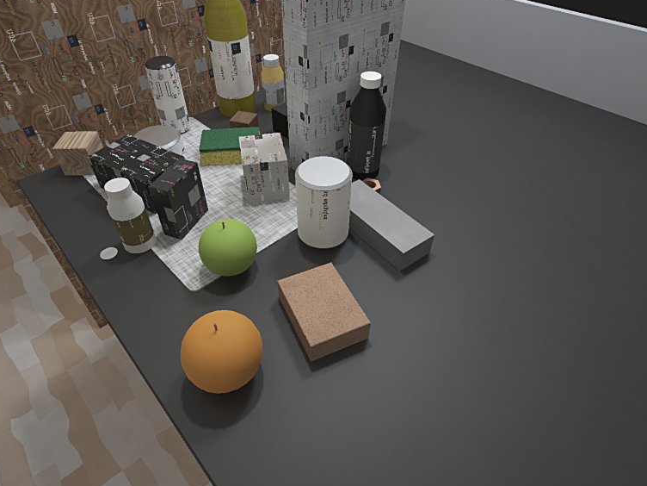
**Question:** For this image, determine the depth of pixel x=563, y=106.
Options: 91.8 cm | 180.2 cm
**Answer:** 91.8 cm

**Question:** For this image, determine the depth of pixel x=203, y=319.
Options: 29.3 cm | 43.0 cm
**Answer:** 43.0 cm

**Question:** Estimate how far from the lens pixel x=250, y=344 is.
Options: 63.1 cm | 28.0 cm | 42.1 cm
**Answer:** 42.1 cm

**Question:** how far the bottle located at x=366, y=128 from the block located at x=387, y=227
Options: 17.0 cm | 10.2 cm
**Answer:** 17.0 cm

**Question:** Which is more close to camera, the sponge located at x=223, y=145 or the box located at x=179, y=198?
Options: the sponge | the box
**Answer:** the box

**Question:** From the camera, how far is the bottle located at x=366, y=128?
Options: 136.5 cm | 598.7 cm | 65.2 cm | 285.8 cm
**Answer:** 65.2 cm

**Question:** Does the camera see pixel x=311, y=336 at a greater distance than the block located at x=387, y=227?
Options: No | Yes
**Answer:** No

